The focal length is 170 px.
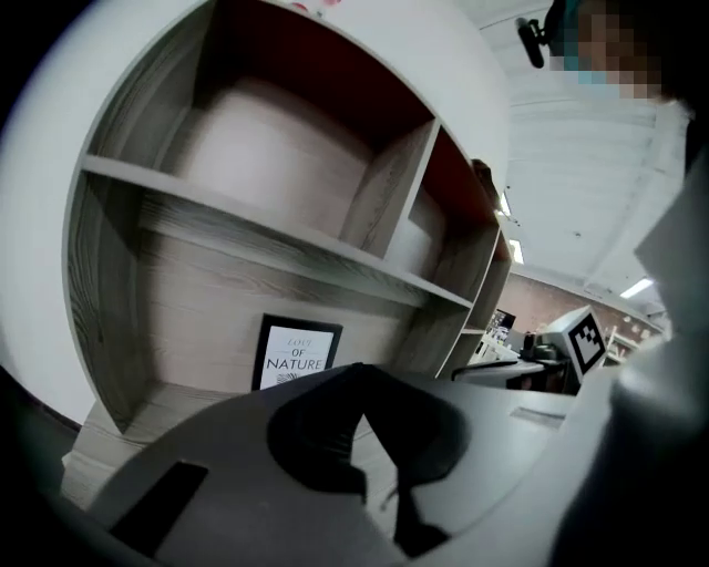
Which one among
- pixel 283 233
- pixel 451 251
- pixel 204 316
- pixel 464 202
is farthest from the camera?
pixel 451 251

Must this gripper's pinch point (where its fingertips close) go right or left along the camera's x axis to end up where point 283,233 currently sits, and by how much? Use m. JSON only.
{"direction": "left", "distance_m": 0.066}

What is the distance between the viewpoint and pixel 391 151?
0.717ft

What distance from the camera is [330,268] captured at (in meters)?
0.277

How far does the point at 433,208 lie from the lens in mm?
378

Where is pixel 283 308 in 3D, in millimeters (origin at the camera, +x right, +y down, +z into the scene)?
(-126, 44, 272)

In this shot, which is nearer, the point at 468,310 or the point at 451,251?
the point at 468,310

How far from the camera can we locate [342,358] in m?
0.375

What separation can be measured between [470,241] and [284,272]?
44.3cm

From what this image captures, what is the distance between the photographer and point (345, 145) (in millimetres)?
235

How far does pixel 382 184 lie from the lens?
0.214m

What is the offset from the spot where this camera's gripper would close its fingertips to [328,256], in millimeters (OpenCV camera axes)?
(-53, -96, 155)

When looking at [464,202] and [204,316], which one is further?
[464,202]

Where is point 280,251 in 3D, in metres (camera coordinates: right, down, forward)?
(-0.110, -0.046, 0.230)

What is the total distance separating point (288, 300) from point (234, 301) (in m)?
0.088

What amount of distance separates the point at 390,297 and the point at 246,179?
13.55 inches

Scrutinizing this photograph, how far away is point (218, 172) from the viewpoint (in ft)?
0.532

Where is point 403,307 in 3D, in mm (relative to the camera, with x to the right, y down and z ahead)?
(124, 64, 426)

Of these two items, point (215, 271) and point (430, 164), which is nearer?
point (215, 271)

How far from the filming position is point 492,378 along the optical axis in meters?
0.134

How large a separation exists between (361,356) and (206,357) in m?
0.335

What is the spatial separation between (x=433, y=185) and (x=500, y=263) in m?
0.428

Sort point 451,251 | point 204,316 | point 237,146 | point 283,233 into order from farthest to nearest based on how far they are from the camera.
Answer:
1. point 451,251
2. point 204,316
3. point 237,146
4. point 283,233

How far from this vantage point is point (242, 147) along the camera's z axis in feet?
0.544

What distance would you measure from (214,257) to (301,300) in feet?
0.508

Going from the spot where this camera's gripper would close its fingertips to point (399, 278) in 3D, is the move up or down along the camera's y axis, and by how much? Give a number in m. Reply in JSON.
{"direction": "up", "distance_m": 0.059}

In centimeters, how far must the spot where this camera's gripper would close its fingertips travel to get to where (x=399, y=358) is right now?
42.5
